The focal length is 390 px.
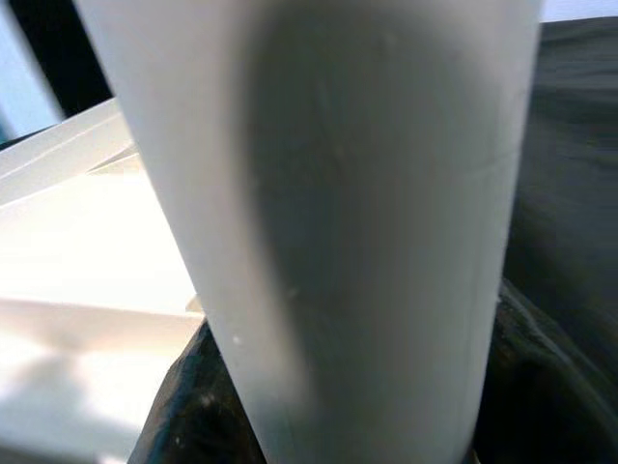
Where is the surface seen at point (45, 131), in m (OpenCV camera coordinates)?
(-0.161, -0.058, 0.238)

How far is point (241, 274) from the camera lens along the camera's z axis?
0.176 ft

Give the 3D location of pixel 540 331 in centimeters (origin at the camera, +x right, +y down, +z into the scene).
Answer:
(3.9, 1.8, 6.5)

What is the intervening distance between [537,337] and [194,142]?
0.198ft

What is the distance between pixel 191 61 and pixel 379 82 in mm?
21

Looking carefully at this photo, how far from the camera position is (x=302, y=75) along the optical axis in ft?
0.135

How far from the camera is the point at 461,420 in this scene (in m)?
0.061

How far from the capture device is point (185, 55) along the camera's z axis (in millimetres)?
43

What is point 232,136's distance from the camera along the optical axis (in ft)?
0.149

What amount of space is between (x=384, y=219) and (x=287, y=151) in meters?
0.015

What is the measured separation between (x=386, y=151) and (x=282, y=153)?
12mm

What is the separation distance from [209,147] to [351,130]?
0.68 inches

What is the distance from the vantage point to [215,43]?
0.042 meters

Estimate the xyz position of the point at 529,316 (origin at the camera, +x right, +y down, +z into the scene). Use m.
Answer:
(0.039, 0.016, 0.069)

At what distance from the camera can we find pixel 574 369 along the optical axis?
0.061 meters

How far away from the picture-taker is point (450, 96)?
0.155ft

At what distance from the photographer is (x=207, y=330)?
7.0 cm
